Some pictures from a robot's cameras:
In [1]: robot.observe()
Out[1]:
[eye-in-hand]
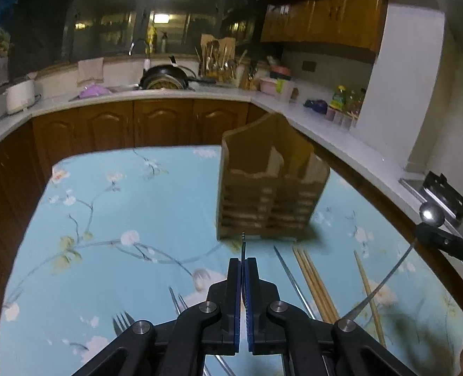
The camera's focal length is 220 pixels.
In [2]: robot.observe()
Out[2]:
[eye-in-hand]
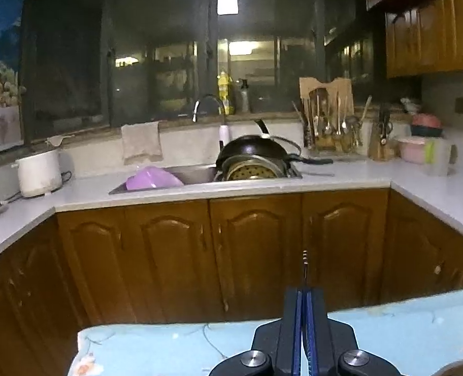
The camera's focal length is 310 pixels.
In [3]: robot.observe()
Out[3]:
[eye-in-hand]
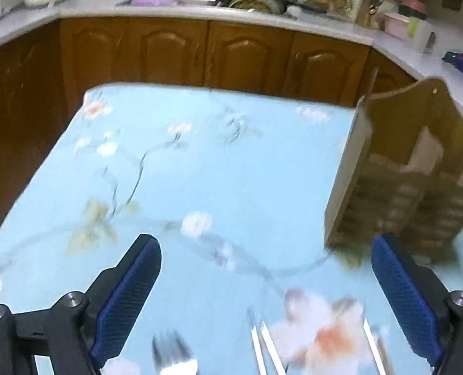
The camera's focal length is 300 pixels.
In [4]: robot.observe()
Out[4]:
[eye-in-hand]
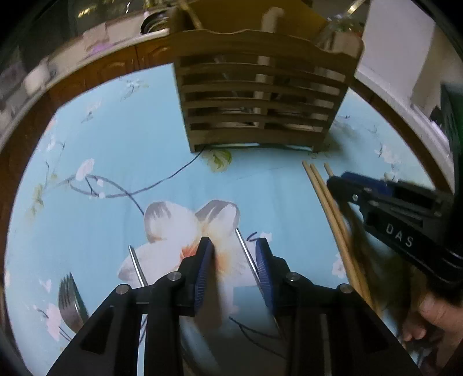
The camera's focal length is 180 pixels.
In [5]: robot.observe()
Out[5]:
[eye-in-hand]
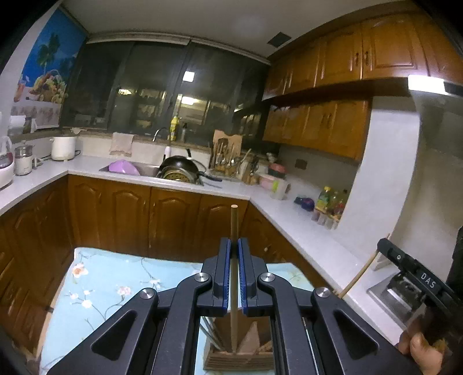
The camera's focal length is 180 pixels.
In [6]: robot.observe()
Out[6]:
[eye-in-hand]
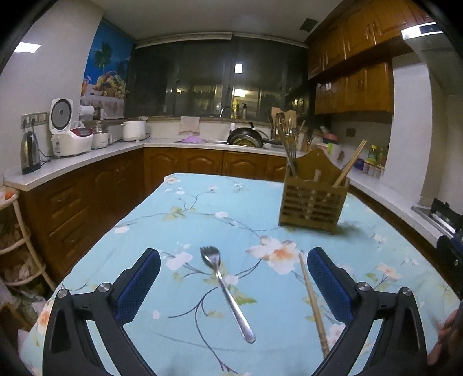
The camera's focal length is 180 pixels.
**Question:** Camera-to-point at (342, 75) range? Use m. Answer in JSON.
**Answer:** {"answer_m": 1.077}

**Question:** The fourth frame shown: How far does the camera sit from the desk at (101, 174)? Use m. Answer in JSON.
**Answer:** {"answer_m": 0.155}

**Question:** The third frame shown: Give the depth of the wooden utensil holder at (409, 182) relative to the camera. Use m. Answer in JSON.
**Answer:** {"answer_m": 0.228}

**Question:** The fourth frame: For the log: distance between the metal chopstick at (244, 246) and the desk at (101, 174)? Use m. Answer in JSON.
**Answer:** {"answer_m": 0.164}

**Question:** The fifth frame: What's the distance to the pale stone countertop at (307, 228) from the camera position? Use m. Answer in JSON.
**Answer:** {"answer_m": 0.933}

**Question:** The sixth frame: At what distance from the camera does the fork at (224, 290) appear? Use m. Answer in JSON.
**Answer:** {"answer_m": 0.230}

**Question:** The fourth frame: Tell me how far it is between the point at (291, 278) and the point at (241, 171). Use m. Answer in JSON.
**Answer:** {"answer_m": 0.103}

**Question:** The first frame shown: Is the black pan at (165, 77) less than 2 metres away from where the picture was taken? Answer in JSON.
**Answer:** {"answer": true}

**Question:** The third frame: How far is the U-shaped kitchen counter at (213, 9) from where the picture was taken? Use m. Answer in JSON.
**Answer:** {"answer_m": 1.126}

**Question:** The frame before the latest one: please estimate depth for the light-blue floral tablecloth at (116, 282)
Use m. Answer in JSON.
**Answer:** {"answer_m": 0.347}

